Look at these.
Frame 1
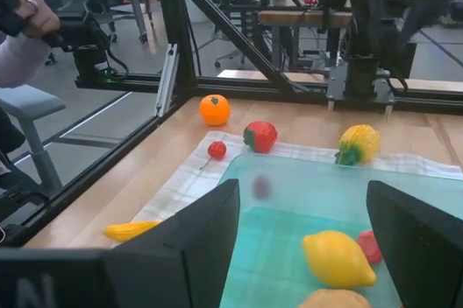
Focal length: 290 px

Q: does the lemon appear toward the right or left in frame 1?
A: Right
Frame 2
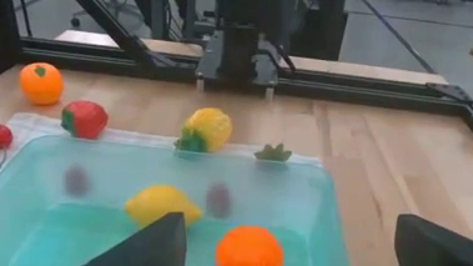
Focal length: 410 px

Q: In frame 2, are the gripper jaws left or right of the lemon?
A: Right
